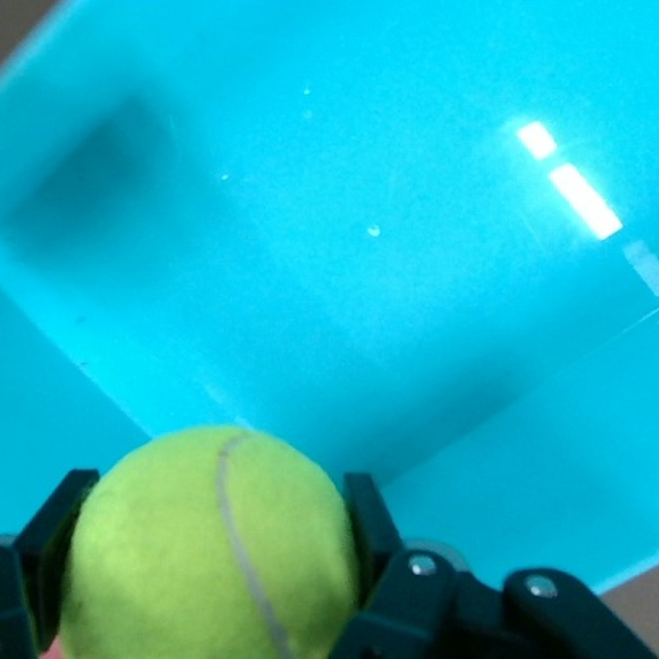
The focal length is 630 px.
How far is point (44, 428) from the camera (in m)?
0.257
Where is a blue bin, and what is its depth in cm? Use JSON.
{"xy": [389, 177], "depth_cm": 26.3}
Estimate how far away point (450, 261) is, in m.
0.273
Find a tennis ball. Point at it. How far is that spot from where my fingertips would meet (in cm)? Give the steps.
Where the fingertips would meet: at (225, 501), depth: about 16.4 cm
Tennis ball: at (214, 549), depth: about 11.3 cm
Ahead = object depth - fingertip depth = 11.3 - 16.4 = -5.1 cm
Right of the fingertips: about 0.1 cm
Down from the fingertips: about -1.0 cm
Straight-line distance = sqrt(ahead^2 + right^2 + down^2) = sqrt((-5.1)^2 + 0.1^2 + (-1.0)^2) = 5.2 cm
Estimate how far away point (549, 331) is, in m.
0.279
